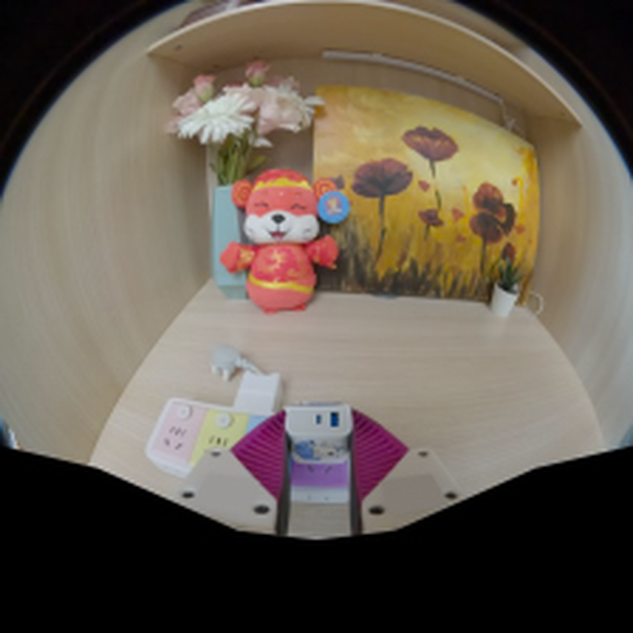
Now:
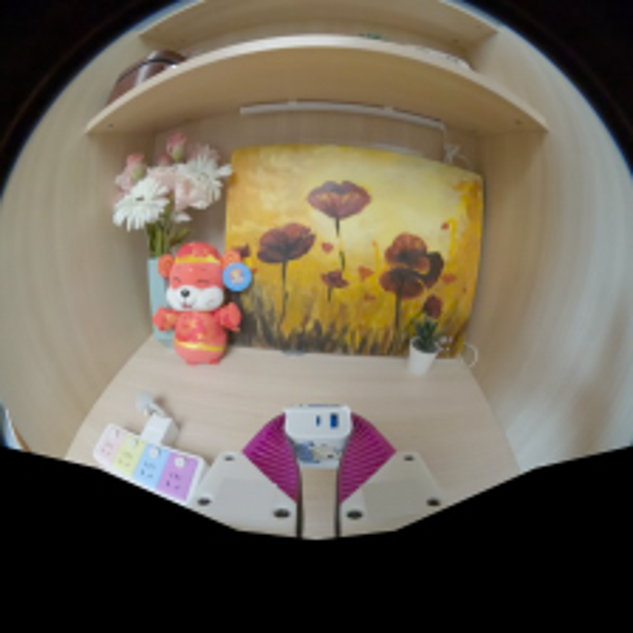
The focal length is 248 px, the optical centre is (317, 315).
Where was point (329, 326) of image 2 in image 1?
[424, 266]
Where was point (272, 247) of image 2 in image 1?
[369, 180]
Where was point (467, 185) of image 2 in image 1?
[525, 151]
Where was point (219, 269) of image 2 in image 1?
[313, 197]
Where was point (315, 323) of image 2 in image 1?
[411, 262]
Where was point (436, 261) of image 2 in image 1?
[510, 212]
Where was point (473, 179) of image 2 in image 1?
[529, 147]
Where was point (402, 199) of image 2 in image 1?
[482, 153]
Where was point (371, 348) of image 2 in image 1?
[460, 291]
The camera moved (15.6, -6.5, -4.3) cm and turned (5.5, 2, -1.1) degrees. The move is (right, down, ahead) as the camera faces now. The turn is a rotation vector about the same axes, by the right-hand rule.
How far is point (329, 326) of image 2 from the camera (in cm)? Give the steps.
Same point in image 1: (424, 266)
Lens distortion: too large to triangulate
Estimated depth ≈ 46.4 cm
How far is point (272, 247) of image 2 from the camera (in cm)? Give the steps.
Same point in image 1: (369, 180)
Lens distortion: too large to triangulate
Estimated depth ≈ 42.4 cm
